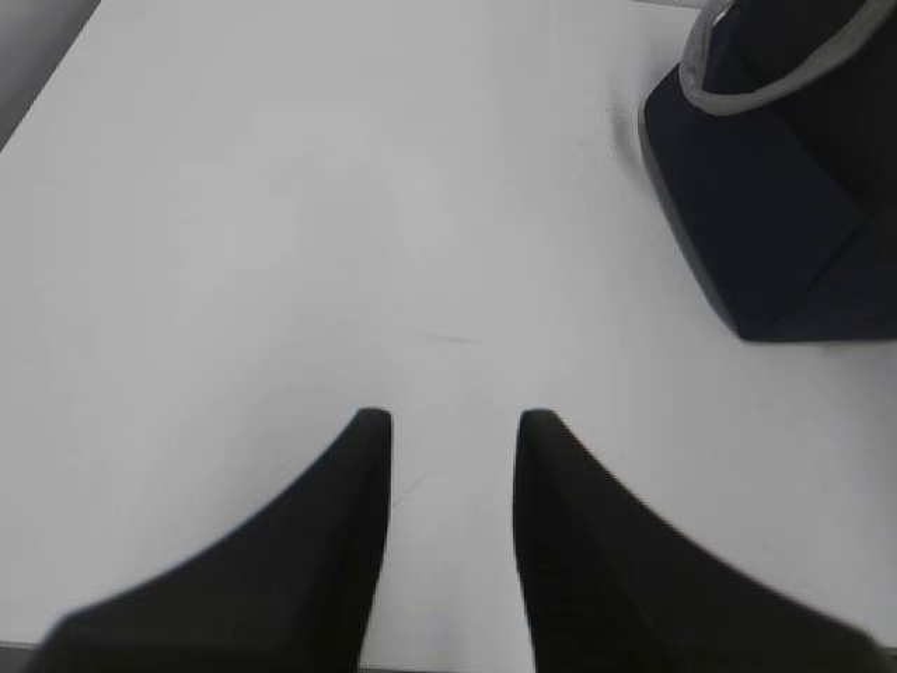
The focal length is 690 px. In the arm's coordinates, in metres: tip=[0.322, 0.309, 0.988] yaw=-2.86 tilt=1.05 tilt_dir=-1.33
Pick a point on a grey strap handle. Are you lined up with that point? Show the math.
Grey strap handle: at (758, 98)
Spot straight below the gripper: below the picture
Error right in the picture ≈ 0.181 m
Error up in the picture ≈ 0.302 m
Picture right, in the arm's axes = (cos(yaw), sin(yaw)) = (cos(-2.86), sin(-2.86)) = (-0.961, -0.278)
Picture up, in the arm's axes = (-sin(yaw), cos(yaw)) = (0.278, -0.961)
Move = error right × picture right + error up × picture up = 0.181 × (-0.961, -0.278) + 0.302 × (0.278, -0.961) = (-0.090, -0.341) m
Target = tip + move = (0.322, 0.309) + (-0.090, -0.341) = (0.232, -0.032) m
Length of the move = √((-0.090)² + (-0.341)²) = 0.353 m
Lined up (within 0.02 m)? 0.353 ≥ 0.02, so no
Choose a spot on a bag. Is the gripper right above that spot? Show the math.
Bag: at (777, 161)
Spot straight below the gripper: below the picture
Error right in the picture ≈ 0.192 m
Error up in the picture ≈ 0.270 m
Picture right, in the arm's axes = (cos(yaw), sin(yaw)) = (cos(-2.86), sin(-2.86)) = (-0.961, -0.278)
Picture up, in the arm's axes = (-sin(yaw), cos(yaw)) = (0.278, -0.961)
Move = error right × picture right + error up × picture up = 0.192 × (-0.961, -0.278) + 0.270 × (0.278, -0.961) = (-0.109, -0.313) m
Target = tip + move = (0.322, 0.309) + (-0.109, -0.313) = (0.213, -0.004) m
Length of the move = √((-0.109)² + (-0.313)²) = 0.331 m
Lined up (within 0.02 m)? 0.331 ≥ 0.02, so no
